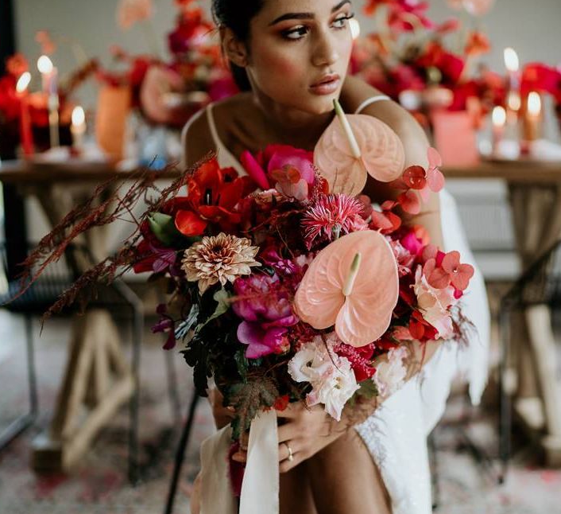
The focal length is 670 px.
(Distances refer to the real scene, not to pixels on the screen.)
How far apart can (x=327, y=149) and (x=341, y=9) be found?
28cm

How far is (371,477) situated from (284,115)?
2.33 feet

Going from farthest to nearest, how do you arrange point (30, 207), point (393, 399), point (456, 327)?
point (30, 207) > point (393, 399) > point (456, 327)

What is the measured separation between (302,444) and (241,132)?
0.71 m

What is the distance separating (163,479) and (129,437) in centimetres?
33

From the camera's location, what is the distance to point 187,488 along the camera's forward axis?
2.18 metres

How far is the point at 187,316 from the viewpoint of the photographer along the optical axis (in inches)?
39.7

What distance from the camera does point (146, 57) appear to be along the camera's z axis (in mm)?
2824

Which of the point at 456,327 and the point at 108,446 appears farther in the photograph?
the point at 108,446

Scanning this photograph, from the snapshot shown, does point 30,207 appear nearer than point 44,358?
No

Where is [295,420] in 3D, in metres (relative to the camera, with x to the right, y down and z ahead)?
(0.02, 0.26, 1.05)

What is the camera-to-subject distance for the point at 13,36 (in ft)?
12.8

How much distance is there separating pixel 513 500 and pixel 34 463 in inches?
62.4

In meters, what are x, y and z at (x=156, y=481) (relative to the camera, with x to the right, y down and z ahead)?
(-0.41, 0.75, 2.22)

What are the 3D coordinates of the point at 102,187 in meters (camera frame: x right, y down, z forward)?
(-0.25, -0.10, 0.93)

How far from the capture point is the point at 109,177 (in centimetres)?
229

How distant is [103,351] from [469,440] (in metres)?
1.39

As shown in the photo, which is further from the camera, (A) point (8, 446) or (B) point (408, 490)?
(A) point (8, 446)

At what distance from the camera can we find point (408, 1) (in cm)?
234

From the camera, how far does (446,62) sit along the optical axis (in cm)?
245

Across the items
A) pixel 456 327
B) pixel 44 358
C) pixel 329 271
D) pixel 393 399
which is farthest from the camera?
pixel 44 358

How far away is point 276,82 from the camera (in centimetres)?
116

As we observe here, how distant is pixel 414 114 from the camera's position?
234cm
